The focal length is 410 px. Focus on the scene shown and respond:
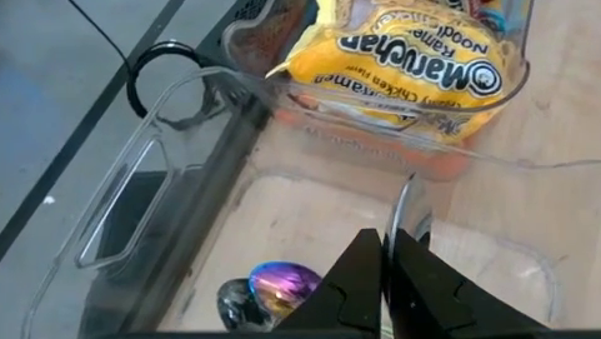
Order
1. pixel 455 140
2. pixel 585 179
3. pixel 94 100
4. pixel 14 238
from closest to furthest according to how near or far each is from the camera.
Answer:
1. pixel 455 140
2. pixel 585 179
3. pixel 14 238
4. pixel 94 100

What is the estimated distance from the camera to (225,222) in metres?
0.307

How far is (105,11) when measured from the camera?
6.088 feet

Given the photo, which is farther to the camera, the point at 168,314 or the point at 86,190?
the point at 86,190

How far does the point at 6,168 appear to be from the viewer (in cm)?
159.8

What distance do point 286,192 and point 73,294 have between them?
0.145 m

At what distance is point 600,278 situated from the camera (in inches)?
9.08

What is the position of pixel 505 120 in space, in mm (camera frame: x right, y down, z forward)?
(152, -36, 287)

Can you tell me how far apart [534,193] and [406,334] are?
231 millimetres

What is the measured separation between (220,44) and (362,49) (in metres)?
0.094

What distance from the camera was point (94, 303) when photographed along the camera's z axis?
9.83 inches

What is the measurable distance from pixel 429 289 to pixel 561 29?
331 millimetres

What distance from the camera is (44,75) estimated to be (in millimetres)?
1766

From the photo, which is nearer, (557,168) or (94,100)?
(557,168)

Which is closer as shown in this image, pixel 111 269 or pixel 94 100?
pixel 111 269

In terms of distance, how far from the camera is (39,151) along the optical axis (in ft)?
5.237

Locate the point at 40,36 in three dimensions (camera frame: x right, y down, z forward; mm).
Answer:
(-1129, -579, 1873)

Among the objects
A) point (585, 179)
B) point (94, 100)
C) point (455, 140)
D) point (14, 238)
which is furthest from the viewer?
point (94, 100)

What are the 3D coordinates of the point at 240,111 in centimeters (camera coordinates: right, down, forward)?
(-4.6, -4.5, 32.0)

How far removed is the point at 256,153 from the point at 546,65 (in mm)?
237

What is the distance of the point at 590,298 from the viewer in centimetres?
22.8

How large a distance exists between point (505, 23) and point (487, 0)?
0.021 metres

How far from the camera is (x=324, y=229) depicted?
28.7 centimetres
